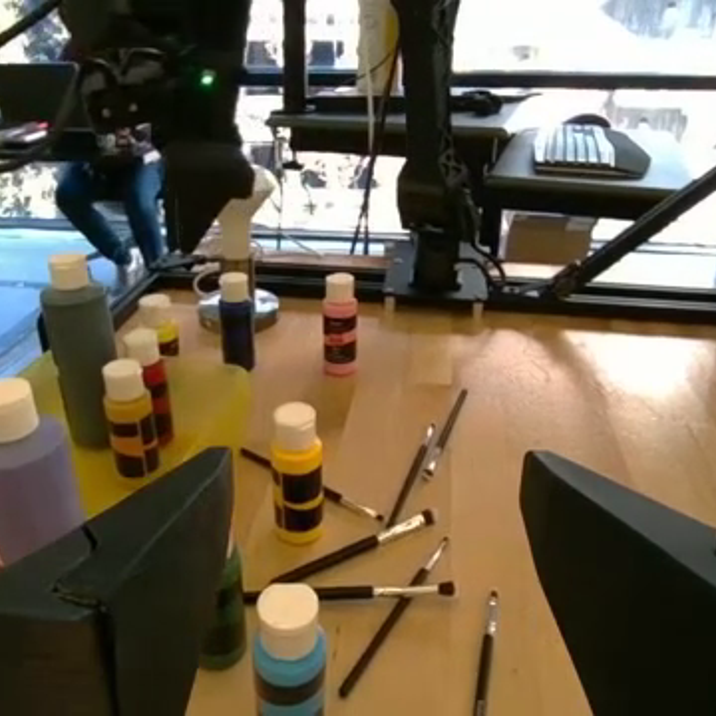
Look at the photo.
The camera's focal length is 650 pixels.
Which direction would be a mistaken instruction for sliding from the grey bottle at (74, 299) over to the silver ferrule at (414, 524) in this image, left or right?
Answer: left
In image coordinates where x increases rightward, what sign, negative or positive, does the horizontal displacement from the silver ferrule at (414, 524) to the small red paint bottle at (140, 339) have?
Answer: negative
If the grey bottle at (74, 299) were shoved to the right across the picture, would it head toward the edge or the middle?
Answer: the middle
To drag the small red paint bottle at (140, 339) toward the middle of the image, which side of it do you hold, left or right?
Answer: right
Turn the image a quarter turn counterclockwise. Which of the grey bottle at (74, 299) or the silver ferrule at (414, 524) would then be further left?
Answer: the grey bottle
